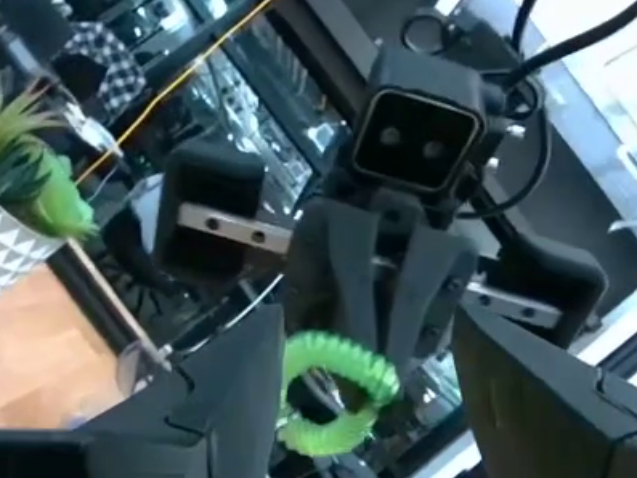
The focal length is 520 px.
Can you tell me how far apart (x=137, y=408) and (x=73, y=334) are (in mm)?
680

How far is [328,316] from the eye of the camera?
7.92 inches

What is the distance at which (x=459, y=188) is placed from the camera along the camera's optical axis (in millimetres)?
231

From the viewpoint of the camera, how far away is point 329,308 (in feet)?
0.655

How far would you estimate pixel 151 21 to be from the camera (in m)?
3.289

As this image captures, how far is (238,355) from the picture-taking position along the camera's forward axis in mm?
78

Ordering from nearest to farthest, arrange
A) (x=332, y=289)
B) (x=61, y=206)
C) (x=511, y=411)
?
(x=511, y=411) → (x=332, y=289) → (x=61, y=206)

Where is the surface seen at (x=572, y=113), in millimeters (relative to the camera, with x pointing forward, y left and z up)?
(3830, -1855, 924)

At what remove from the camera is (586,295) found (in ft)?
0.745

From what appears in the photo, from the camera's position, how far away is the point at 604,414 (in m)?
0.062

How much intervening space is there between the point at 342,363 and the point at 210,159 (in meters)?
0.102

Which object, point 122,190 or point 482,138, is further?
point 122,190

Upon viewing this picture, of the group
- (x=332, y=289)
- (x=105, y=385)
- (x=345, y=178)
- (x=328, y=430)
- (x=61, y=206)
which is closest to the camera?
(x=328, y=430)

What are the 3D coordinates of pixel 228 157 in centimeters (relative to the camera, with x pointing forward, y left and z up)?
(21.4, 3.7, 3.4)

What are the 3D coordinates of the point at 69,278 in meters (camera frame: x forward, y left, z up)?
(0.757, 0.368, -0.058)

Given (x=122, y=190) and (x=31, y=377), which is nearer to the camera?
(x=31, y=377)

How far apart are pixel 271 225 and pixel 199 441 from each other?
6.76 inches

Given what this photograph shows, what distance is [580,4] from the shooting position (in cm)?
326.9

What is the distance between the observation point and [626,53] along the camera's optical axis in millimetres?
3538

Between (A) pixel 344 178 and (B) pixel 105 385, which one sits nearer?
(A) pixel 344 178

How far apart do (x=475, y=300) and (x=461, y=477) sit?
2.143 ft

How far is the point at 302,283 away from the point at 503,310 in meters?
0.094

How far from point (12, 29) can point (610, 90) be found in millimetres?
3721
